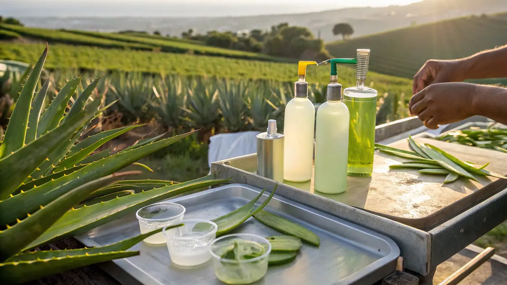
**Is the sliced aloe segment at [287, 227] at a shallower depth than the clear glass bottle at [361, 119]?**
Yes

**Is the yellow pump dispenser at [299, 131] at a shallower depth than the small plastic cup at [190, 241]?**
No

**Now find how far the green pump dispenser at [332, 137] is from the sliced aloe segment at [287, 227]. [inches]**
6.4in

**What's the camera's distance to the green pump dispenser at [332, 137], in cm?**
90.1cm

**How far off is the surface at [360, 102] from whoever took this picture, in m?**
0.973m

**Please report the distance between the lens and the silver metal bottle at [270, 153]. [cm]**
94.3cm

